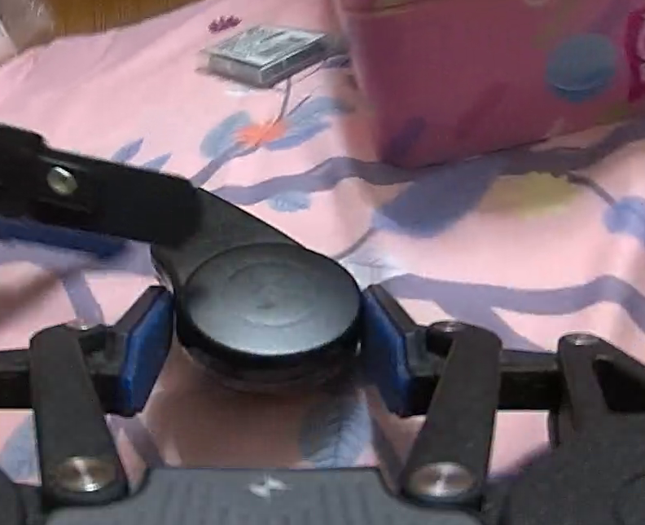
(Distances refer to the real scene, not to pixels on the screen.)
As the crow flies, the spot at pixel x=216, y=323 to the spot at pixel x=324, y=237 is 80 millimetres.
Between the spot at pixel x=348, y=293 and the spot at pixel x=424, y=276, the one closer to the camera is the spot at pixel x=348, y=293.
The camera sees the spot at pixel x=324, y=237 at a depth of 216 millimetres.
The spot at pixel x=73, y=106 lies at roughly 380 millimetres from the camera.
Between the spot at pixel x=335, y=491 and the spot at pixel x=216, y=323, the one that comes first in depth is the spot at pixel x=335, y=491.
Along the camera's viewing axis, the spot at pixel x=550, y=156 is 216 millimetres out.
